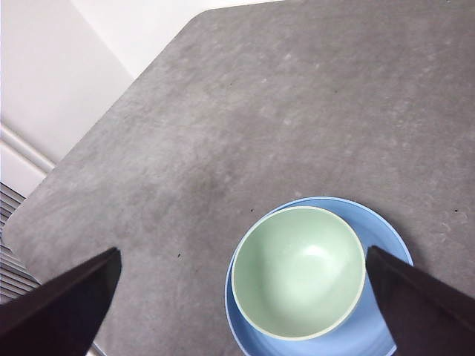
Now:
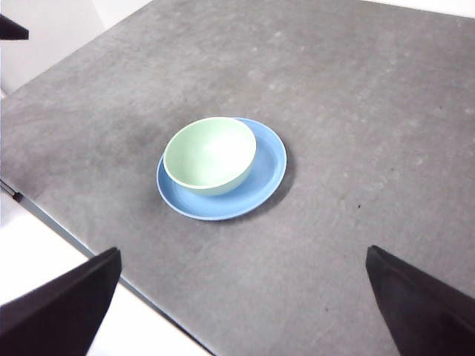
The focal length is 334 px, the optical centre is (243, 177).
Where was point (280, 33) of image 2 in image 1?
[291, 54]
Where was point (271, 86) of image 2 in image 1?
[285, 121]
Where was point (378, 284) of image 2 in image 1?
on the gripper
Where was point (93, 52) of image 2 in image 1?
[110, 121]
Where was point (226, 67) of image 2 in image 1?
[236, 108]
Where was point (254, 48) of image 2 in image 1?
[264, 79]
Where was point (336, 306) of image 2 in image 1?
out of view
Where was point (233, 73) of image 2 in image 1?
[243, 114]
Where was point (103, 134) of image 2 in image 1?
[120, 213]
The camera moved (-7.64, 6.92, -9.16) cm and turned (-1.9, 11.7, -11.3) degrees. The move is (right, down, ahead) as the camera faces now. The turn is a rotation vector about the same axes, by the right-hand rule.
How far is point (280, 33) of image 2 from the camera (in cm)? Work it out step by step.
Same point in image 1: (291, 54)
Lens distortion: small
Without the rotation = (291, 54) rotated by (1.9, -11.7, 11.3) degrees = (247, 48)
Parallax in x = 247 - 280 = -33 px
Pixels from centre = 247 - 243 = 4 px
Depth = (focal length * move right - pixels from centre * move ahead) / parallax = (334 * (-7.64) - 4 * (-9.16)) / (-33) = (-2551.76 - (-36.64)) / (-33) = -2515.12 / (-33) = 76.2 cm
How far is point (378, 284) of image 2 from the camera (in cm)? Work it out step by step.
Same point in image 1: it moves with the camera, so can't triangulate
Depth by eye ≈ 11.2 cm
